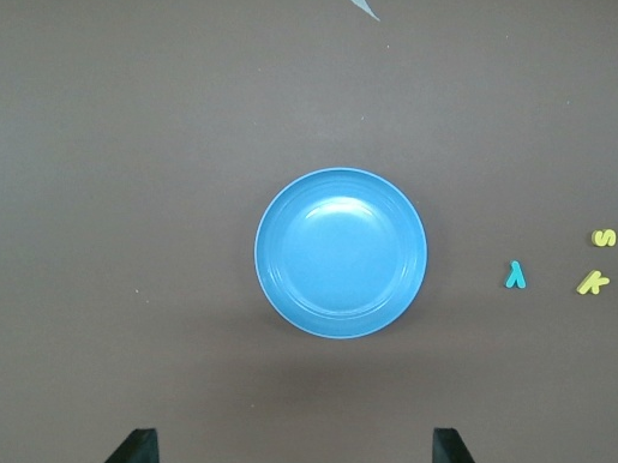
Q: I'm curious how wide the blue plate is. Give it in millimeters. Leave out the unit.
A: 200
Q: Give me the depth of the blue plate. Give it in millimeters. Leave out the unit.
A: 552
